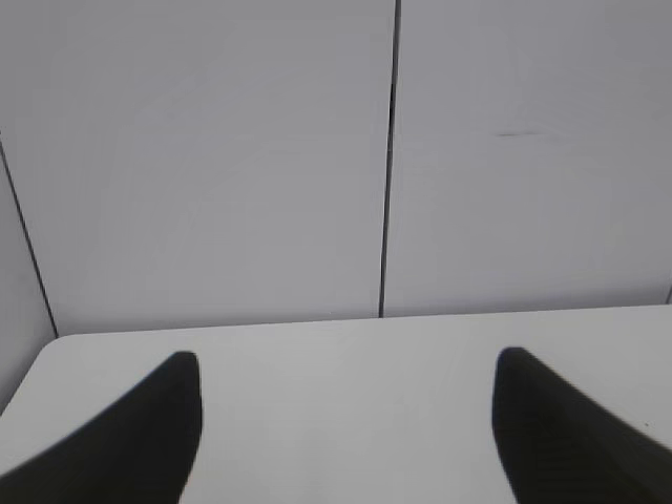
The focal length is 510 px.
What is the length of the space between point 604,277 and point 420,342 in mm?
257

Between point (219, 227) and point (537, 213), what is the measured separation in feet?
1.21

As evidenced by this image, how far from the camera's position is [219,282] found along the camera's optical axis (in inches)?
24.67

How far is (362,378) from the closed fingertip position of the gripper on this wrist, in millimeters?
450

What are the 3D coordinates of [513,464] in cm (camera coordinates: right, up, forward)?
(3.7, -4.8, 10.8)

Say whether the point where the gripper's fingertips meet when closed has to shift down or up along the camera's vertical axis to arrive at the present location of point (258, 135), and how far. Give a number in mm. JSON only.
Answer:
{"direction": "up", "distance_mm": 139}

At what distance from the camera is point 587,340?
60.1 cm

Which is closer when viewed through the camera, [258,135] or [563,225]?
[258,135]

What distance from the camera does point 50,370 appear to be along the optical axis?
22.82 inches

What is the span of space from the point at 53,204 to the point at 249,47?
0.28 m

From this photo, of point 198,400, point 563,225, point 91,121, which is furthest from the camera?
point 563,225

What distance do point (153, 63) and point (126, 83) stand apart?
0.04 meters

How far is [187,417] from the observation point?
4.28 inches

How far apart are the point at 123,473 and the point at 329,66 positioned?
0.47 meters

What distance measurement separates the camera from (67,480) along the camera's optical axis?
7.1 centimetres

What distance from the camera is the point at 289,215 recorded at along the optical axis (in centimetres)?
58.6

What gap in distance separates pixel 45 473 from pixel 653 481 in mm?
84

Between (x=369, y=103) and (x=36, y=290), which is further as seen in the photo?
(x=36, y=290)

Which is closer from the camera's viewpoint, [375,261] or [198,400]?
[198,400]

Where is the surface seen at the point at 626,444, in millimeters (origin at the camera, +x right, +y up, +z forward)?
(44, -32, 79)

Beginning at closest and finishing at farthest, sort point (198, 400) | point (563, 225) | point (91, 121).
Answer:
point (198, 400)
point (91, 121)
point (563, 225)

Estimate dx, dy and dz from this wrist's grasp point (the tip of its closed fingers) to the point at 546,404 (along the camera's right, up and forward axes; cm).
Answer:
(3.5, 0.5, -2.7)

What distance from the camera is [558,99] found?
539 mm

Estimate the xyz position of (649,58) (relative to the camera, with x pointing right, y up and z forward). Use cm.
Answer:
(31.6, 17.8, 52.5)

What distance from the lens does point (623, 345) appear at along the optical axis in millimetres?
593

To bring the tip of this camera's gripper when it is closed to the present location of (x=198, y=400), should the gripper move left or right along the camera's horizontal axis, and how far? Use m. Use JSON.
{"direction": "left", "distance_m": 0.034}

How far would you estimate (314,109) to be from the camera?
0.53 meters
